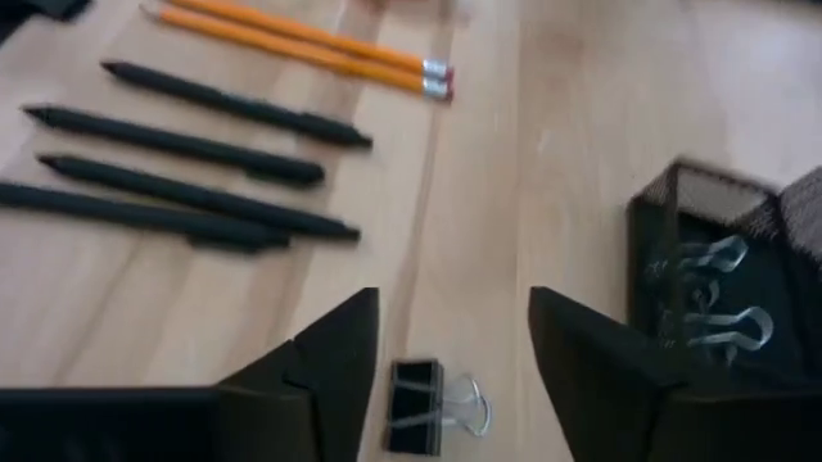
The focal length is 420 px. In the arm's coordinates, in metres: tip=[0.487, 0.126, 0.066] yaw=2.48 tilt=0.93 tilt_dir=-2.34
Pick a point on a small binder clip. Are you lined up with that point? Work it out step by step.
Small binder clip: at (420, 416)
Going straight down, the gripper lands at: (422, 359)
Error right in the image ≈ 0.000 m
Error up in the image ≈ -0.019 m
Image right, in the arm's axes = (cos(yaw), sin(yaw)) = (cos(2.48), sin(2.48)) = (-0.789, 0.614)
Image up, in the arm's axes = (-sin(yaw), cos(yaw)) = (-0.614, -0.789)
Move = error right * image right + error up * image up = 0.000 * (-0.789, 0.614) + (-0.019) * (-0.614, -0.789) = (0.012, 0.015) m
Goal = tip + move = (0.487, 0.126) + (0.012, 0.015) = (0.499, 0.141) m
Length of the move = sqrt(0.012^2 + 0.015^2) = 0.019 m
Lined up (within 0.02 m)? 0.019 < 0.02, so yes
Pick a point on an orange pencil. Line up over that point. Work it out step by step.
Orange pencil: at (432, 68)
Going straight down, the gripper lands at: (422, 359)
Error right in the image ≈ 0.009 m
Error up in the image ≈ 0.171 m
Image right, in the arm's axes = (cos(yaw), sin(yaw)) = (cos(2.48), sin(2.48)) = (-0.789, 0.614)
Image up, in the arm's axes = (-sin(yaw), cos(yaw)) = (-0.614, -0.789)
Move = error right * image right + error up * image up = 0.009 * (-0.789, 0.614) + 0.171 * (-0.614, -0.789) = (-0.112, -0.129) m
Goal = tip + move = (0.487, 0.126) + (-0.112, -0.129) = (0.375, -0.003) m
Length of the move = sqrt((-0.112)^2 + (-0.129)^2) = 0.171 m
Lined up before the move (within 0.02 m)? 0.171 >= 0.02, so no
